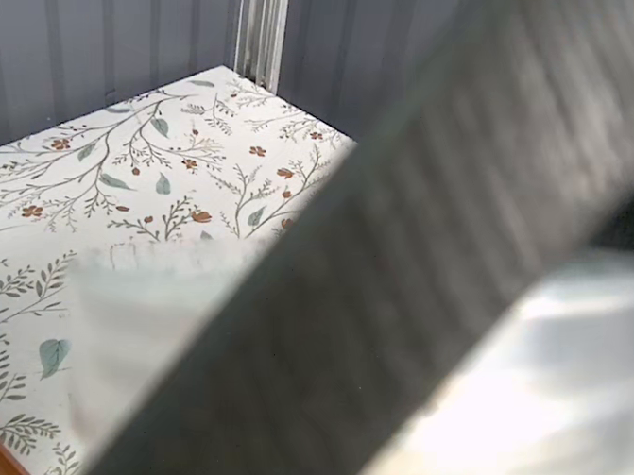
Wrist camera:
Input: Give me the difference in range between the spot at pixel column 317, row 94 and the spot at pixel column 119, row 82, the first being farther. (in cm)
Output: 11.9 centimeters.
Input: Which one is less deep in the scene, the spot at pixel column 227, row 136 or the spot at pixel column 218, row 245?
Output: The spot at pixel column 218, row 245.
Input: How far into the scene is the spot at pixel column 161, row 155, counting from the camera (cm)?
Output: 59.8 centimeters.
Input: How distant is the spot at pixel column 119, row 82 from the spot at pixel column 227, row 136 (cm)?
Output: 11.7 centimeters.
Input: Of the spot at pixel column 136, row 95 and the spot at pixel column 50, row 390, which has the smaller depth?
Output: The spot at pixel column 50, row 390.
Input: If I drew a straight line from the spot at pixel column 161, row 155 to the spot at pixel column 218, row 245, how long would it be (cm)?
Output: 12.7 centimeters.
